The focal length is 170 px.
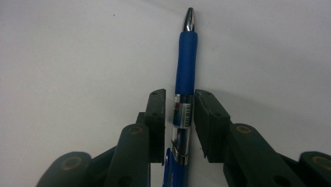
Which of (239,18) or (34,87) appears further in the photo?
(34,87)

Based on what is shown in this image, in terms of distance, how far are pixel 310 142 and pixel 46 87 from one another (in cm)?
18.9

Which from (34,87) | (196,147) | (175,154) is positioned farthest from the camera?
(34,87)

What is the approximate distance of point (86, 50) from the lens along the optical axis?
129 mm

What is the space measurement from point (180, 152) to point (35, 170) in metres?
0.136

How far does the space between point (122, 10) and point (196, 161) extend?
116 millimetres

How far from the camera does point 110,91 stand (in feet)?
0.411

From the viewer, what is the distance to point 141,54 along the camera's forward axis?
11.9 centimetres

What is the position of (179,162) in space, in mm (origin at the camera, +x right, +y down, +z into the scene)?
(8, 38, 92)

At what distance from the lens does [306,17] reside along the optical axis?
9.4 cm

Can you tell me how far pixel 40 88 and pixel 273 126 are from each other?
0.576 feet

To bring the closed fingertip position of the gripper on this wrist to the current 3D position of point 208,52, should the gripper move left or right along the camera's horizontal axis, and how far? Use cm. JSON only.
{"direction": "right", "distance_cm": 1.8}

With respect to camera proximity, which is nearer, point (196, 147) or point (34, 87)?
point (196, 147)

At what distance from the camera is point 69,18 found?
0.132 m

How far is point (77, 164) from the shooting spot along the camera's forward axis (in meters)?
0.051

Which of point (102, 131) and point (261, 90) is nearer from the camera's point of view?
point (261, 90)

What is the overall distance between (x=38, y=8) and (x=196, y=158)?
172 mm

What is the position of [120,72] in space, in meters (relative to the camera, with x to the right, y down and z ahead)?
(-0.032, -0.015, 0.123)

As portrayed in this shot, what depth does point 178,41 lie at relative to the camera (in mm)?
112

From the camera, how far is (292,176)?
0.149 ft

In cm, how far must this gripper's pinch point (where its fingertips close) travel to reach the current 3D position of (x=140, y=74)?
3.4

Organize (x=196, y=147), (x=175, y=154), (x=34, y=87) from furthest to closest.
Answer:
1. (x=34, y=87)
2. (x=196, y=147)
3. (x=175, y=154)

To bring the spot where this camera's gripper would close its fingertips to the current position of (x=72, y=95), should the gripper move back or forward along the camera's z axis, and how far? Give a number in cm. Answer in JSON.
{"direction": "forward", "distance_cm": 2.1}

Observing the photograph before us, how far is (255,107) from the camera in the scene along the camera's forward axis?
102 mm

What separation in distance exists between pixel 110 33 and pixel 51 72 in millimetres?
62

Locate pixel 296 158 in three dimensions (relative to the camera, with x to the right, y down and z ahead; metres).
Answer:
(0.076, 0.038, 0.097)

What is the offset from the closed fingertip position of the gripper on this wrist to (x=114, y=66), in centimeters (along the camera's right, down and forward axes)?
(-4.6, -2.6, 1.2)
